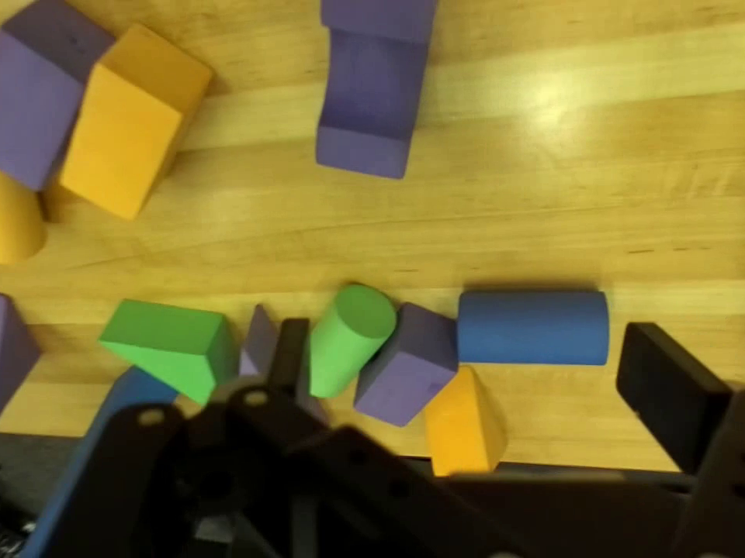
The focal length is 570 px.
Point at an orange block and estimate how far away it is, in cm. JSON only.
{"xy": [147, 86], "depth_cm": 22.8}
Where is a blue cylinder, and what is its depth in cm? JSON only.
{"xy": [522, 326], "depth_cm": 30.3}
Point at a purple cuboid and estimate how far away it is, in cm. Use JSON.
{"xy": [409, 373], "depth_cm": 33.2}
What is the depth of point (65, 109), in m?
0.237
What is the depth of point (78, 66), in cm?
23.2
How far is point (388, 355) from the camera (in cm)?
33.2
